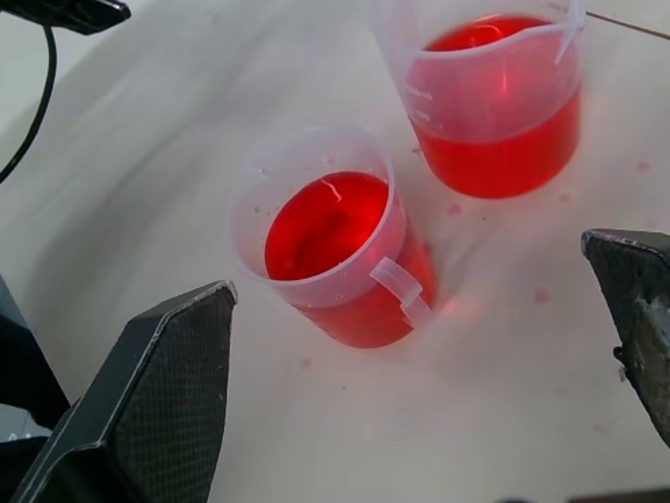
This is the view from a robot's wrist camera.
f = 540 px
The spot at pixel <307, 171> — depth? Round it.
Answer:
The camera is 0.25 m from the spot at pixel <307, 171>.
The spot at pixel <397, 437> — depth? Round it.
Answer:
The camera is 0.23 m from the spot at pixel <397, 437>.
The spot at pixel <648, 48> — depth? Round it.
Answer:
The camera is 0.27 m from the spot at pixel <648, 48>.
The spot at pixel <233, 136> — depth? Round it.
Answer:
The camera is 0.37 m from the spot at pixel <233, 136>.
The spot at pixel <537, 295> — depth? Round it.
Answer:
The camera is 0.24 m from the spot at pixel <537, 295>.
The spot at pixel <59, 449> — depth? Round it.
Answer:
The camera is 0.06 m from the spot at pixel <59, 449>.
